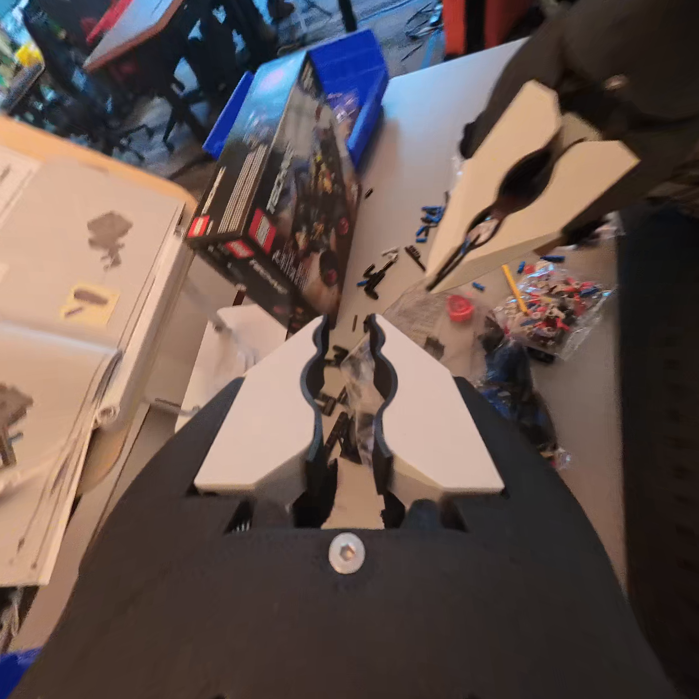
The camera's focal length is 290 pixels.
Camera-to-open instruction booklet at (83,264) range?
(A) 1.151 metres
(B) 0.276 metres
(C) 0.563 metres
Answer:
B
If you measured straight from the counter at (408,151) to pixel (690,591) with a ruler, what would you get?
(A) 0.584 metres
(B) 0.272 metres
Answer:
A
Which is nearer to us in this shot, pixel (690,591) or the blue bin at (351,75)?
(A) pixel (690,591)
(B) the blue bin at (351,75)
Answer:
A
